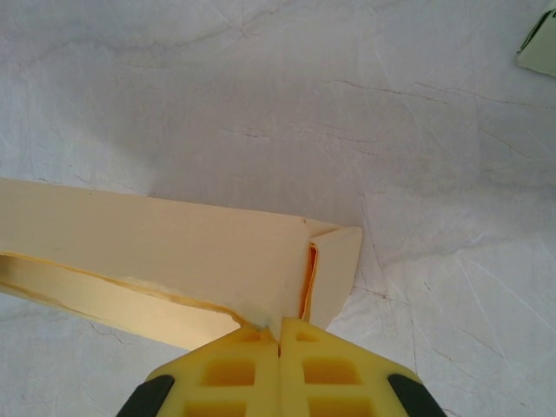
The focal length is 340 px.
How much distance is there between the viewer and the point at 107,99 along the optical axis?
0.867ft

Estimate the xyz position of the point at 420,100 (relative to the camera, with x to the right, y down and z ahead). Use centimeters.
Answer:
(8.0, -6.0, 18.6)

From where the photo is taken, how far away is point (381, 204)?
191mm

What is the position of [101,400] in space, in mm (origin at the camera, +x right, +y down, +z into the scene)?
(-132, 147, 259)

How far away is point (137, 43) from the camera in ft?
0.837

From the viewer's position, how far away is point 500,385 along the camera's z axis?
0.555ft

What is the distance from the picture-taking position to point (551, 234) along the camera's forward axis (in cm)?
16.4

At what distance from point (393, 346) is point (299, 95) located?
0.512 feet

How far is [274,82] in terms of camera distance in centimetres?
21.6

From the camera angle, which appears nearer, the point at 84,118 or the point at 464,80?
the point at 464,80

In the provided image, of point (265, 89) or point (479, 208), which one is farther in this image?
point (265, 89)

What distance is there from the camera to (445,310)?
0.587 ft

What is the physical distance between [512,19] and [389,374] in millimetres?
194

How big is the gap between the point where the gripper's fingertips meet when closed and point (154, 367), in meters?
0.190

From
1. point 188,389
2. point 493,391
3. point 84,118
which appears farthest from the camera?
point 84,118

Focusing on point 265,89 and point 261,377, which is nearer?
point 261,377

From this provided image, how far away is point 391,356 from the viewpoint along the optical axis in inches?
7.38

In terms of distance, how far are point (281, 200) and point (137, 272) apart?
130 millimetres

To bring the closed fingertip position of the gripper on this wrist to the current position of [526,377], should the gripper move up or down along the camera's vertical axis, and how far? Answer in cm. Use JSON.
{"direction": "down", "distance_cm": 4.7}

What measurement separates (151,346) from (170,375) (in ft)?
0.669

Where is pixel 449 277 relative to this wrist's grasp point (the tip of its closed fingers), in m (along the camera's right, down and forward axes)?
(0.091, 0.001, 0.086)

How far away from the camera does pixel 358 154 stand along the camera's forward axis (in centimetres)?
19.6

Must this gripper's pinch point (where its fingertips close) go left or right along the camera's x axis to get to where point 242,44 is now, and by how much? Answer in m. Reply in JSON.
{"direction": "left", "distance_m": 0.022}

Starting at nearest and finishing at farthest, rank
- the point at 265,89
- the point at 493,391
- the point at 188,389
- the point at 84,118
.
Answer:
the point at 188,389 → the point at 493,391 → the point at 265,89 → the point at 84,118

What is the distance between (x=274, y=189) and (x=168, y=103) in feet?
0.341

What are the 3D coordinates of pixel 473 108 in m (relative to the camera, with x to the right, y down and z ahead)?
(0.104, -0.053, 0.176)
